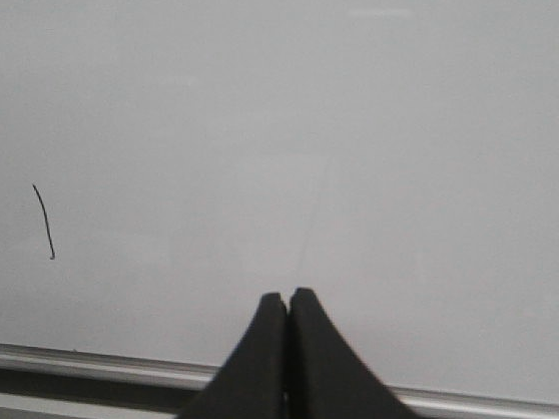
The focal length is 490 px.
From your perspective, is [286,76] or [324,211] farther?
[324,211]

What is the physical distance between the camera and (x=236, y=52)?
273mm

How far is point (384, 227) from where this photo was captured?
0.290 m

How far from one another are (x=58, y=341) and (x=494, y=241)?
11.99 inches

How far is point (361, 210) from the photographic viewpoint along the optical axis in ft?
0.949

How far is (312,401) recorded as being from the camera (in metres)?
0.072

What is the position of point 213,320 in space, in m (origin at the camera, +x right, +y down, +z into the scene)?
(-0.044, 0.074, 0.332)

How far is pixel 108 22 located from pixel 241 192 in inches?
4.84

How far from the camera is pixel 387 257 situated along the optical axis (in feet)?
0.970

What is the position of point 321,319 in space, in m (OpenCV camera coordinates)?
(0.008, 0.022, 0.098)

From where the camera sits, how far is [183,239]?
0.316 m

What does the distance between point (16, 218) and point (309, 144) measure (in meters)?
0.204

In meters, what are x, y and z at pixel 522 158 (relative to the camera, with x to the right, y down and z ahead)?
(0.133, -0.028, 0.267)

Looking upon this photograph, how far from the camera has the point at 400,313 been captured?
30.7 cm

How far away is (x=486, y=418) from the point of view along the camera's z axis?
315 millimetres

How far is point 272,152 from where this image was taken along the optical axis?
287mm

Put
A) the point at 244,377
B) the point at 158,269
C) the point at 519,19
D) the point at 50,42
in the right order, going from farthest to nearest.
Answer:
the point at 158,269, the point at 50,42, the point at 519,19, the point at 244,377

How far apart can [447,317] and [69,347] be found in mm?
264

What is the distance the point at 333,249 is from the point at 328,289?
2.8 centimetres

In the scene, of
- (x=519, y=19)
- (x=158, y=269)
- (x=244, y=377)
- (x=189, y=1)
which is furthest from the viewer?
(x=158, y=269)

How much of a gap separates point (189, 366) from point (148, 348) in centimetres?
3.1

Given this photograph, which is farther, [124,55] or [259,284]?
[259,284]
